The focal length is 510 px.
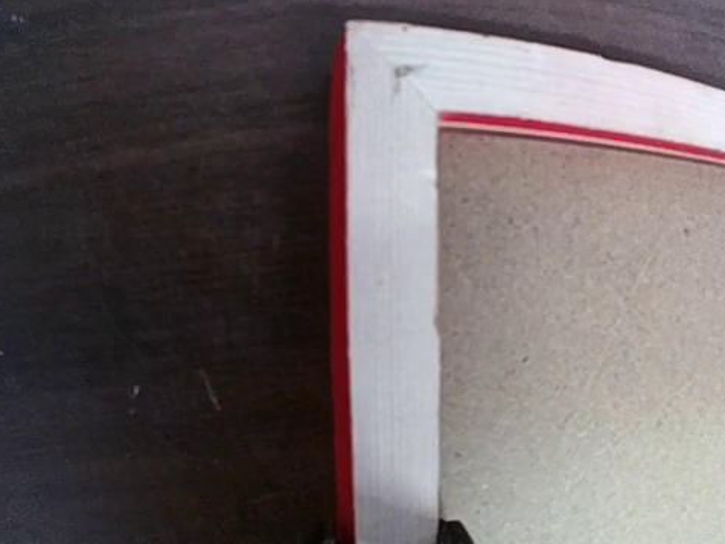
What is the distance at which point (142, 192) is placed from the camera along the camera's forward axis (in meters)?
0.09

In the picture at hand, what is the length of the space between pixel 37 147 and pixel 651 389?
0.14 meters

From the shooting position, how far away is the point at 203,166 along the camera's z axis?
3.74 inches

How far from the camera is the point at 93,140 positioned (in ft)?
0.30

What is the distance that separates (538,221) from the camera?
3.86 inches

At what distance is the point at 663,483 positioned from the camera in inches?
4.12

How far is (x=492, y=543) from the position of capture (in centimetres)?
9.6

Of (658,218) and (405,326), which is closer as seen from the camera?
(405,326)

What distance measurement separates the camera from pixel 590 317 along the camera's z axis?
0.328 ft

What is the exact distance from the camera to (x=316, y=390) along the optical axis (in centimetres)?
9.9

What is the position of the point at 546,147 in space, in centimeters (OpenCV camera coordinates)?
(3.8, -2.6, 9.9)

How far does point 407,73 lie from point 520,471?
0.262ft

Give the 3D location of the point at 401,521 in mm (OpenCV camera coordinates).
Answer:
(6, 43, 81)

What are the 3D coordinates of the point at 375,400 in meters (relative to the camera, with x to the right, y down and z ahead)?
(0.002, 0.020, 0.080)

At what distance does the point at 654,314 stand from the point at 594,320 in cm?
1.8

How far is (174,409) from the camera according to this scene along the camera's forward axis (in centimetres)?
9.4

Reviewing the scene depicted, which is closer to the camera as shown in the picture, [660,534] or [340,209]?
[340,209]

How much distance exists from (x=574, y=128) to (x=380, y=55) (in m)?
0.04

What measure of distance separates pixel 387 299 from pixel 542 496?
0.190 feet

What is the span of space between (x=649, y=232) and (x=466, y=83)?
57 mm

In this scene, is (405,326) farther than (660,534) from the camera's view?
No
